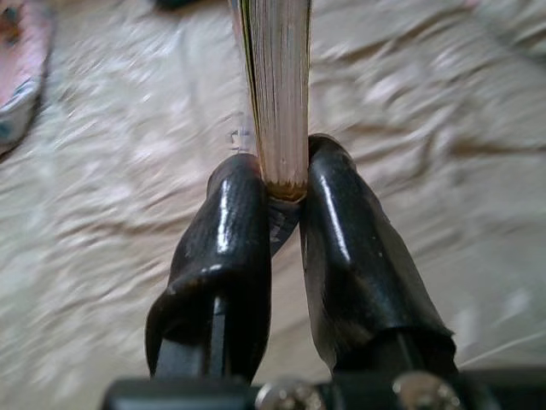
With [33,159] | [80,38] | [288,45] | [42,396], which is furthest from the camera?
[80,38]

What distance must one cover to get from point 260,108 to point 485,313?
14.91 inches

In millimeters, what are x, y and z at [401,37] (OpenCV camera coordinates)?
(257, -323, 659)

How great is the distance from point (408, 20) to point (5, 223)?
83.0cm

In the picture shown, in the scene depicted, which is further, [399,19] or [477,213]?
[399,19]

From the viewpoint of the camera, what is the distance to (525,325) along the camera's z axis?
33.4cm

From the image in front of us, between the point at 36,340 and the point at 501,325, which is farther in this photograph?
the point at 36,340

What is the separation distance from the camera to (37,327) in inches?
17.12

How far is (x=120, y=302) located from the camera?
1.430 ft

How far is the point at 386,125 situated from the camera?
53.0cm

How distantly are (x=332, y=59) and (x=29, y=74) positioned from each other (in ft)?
2.193

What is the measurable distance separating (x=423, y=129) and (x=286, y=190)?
49.5 centimetres

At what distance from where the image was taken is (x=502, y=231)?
1.289 ft

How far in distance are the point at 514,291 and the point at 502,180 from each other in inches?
5.95

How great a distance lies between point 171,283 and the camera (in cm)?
7.0

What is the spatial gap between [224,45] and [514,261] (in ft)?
2.244

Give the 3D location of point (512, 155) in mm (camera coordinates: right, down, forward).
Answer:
(327, -64, 454)

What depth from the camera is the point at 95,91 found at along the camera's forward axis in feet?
2.482

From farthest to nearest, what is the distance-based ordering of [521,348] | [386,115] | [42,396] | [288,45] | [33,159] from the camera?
1. [33,159]
2. [386,115]
3. [42,396]
4. [521,348]
5. [288,45]

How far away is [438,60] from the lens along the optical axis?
607 mm

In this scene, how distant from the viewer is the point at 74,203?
1.838 ft

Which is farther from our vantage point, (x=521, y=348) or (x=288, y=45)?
(x=521, y=348)

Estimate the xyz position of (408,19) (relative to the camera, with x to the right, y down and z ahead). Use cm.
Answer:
(28.3, -37.4, 68.8)
